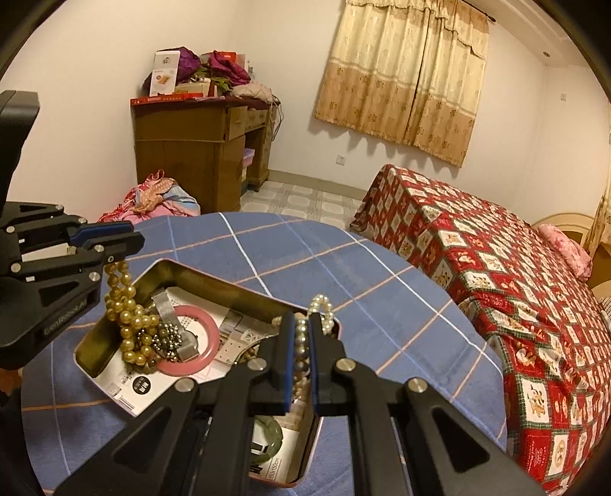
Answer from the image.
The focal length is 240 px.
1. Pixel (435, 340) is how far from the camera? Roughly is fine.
Approximately 0.25 m
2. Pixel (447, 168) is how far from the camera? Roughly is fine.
Approximately 1.88 m
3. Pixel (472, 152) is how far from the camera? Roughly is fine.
Approximately 1.69 m
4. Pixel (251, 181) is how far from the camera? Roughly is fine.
Approximately 1.93 m
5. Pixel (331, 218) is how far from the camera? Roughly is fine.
Approximately 1.82 m
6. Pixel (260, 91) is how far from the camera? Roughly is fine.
Approximately 1.21 m
